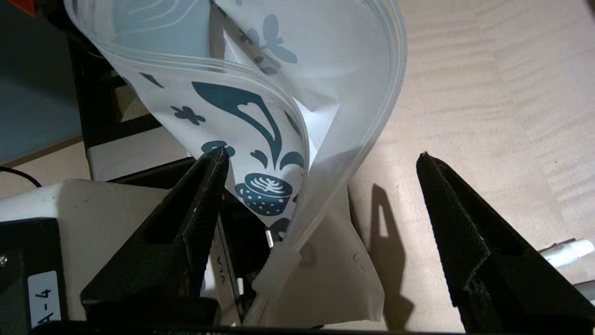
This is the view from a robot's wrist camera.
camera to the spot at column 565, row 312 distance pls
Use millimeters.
That's 59 mm.
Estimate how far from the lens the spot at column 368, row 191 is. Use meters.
Maybe 0.230 m.
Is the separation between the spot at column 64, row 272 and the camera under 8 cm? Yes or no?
no
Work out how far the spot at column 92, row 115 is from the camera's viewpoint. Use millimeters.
Looks like 416 mm.
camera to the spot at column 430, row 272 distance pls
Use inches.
The camera is 8.3 in from the spot at column 430, row 272.
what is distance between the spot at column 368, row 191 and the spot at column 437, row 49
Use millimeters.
roughly 124 mm
